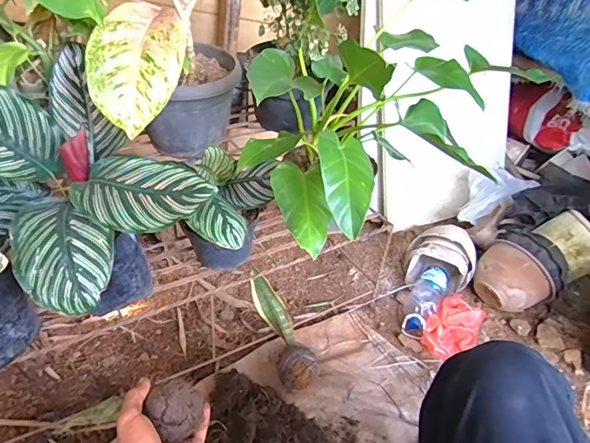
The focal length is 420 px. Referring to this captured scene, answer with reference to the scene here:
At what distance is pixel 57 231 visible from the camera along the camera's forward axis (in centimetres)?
58.3

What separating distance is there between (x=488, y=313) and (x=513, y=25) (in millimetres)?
1027

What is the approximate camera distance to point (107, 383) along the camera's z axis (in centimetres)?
98.8

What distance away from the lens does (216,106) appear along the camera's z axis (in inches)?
33.43

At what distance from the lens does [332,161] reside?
0.663 metres

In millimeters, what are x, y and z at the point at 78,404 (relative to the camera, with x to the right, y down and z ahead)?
(-487, 411, 928)

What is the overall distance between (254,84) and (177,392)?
1.326 feet

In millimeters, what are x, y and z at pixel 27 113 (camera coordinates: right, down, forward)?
(-401, -162, 617)

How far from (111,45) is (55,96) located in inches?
5.87

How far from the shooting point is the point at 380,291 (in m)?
1.337

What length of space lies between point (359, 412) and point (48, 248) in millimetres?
737

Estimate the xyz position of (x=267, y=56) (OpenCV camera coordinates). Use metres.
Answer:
(-0.045, -0.267, 0.681)

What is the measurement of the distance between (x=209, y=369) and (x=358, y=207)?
0.605 m

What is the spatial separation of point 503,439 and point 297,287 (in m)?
0.918

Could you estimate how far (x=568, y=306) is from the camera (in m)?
1.255

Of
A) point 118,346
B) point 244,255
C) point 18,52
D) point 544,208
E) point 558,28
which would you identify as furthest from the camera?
point 558,28

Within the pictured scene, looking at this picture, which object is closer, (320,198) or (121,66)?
(121,66)

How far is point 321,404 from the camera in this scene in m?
0.973

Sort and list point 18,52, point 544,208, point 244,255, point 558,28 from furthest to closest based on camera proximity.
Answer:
1. point 558,28
2. point 544,208
3. point 244,255
4. point 18,52

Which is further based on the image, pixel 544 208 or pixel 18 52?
pixel 544 208

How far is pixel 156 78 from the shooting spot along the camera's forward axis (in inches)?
23.86

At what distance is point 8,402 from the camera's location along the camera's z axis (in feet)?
3.100

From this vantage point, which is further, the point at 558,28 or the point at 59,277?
the point at 558,28
